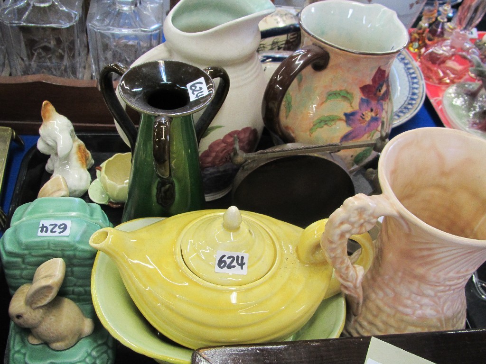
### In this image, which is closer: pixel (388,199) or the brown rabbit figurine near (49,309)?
Pixel (388,199), I think.

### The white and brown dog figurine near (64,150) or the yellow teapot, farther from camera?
I think the white and brown dog figurine.

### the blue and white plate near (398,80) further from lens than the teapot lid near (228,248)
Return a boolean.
true

